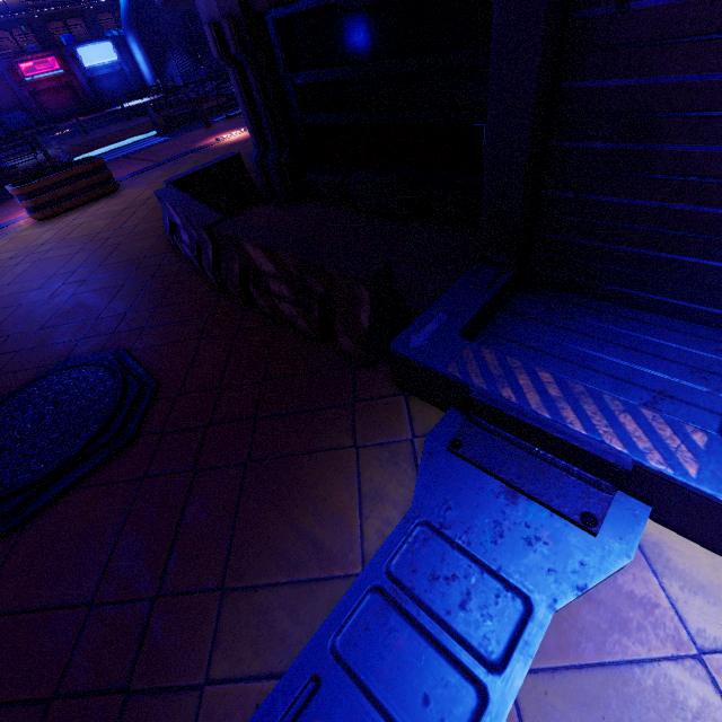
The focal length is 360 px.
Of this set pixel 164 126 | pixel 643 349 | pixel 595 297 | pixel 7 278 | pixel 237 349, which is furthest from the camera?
pixel 164 126

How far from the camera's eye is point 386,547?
218 cm

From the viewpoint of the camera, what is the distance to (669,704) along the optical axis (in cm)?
159

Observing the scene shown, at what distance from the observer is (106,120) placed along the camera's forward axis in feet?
90.0

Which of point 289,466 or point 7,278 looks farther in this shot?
point 7,278

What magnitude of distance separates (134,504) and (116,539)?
26cm

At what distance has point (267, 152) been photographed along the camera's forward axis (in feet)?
21.9

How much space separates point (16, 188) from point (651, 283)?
1242 cm

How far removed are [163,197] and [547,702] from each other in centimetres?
685

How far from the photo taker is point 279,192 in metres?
6.84

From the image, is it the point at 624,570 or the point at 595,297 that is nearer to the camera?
the point at 624,570

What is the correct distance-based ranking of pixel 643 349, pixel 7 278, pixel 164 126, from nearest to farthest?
1. pixel 643 349
2. pixel 7 278
3. pixel 164 126

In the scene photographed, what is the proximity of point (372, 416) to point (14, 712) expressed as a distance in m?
2.68

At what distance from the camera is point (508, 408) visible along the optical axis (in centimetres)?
231

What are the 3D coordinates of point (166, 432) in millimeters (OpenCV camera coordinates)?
(-1759, 648, 3264)

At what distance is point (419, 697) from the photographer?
66.5 inches

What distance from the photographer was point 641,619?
70.9 inches

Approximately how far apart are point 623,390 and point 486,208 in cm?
183

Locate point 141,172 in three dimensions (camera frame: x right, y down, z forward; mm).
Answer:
(-6786, -5844, 11164)

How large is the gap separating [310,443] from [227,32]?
6171mm

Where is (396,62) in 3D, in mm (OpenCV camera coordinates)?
(441, -3703, 4480)

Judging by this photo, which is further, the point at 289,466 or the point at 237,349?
the point at 237,349

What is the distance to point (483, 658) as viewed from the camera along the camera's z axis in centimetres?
175
